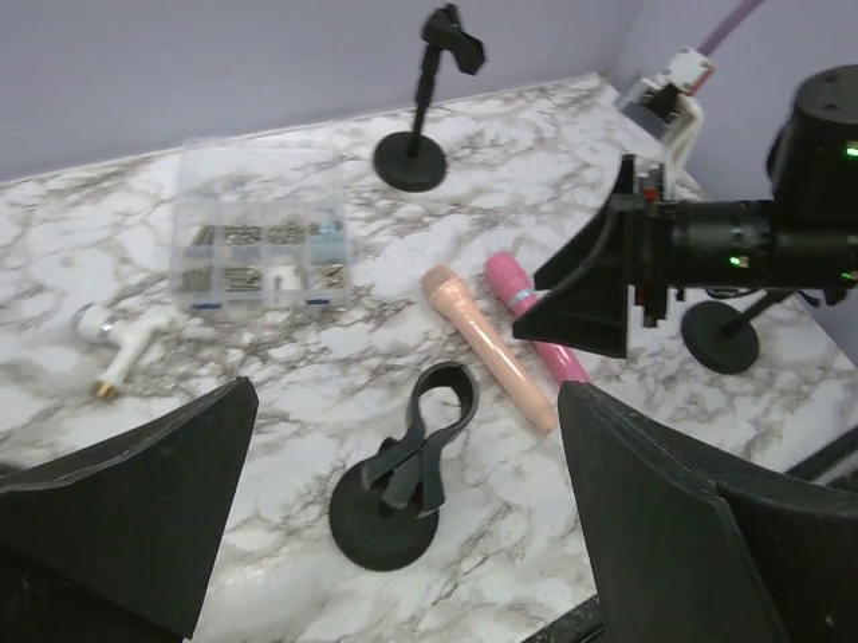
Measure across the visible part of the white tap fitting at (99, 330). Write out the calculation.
Actual size ≈ 7.4 cm
Edges: (77, 312), (135, 359)
Apparent size = √((135 - 77)² + (359 - 312)²) = 75 px
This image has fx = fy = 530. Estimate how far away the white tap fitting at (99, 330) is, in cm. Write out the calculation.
Distance from the camera = focal length · actual size / apparent size = 530 · 7.4 / 75 = 52.3 cm
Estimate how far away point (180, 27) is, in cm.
58.6
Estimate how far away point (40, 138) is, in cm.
61.8
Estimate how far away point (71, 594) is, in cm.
7.3
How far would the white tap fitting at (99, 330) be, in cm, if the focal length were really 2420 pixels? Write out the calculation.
Distance from the camera = focal length · actual size / apparent size = 2420 · 7.4 / 75 = 238.8 cm
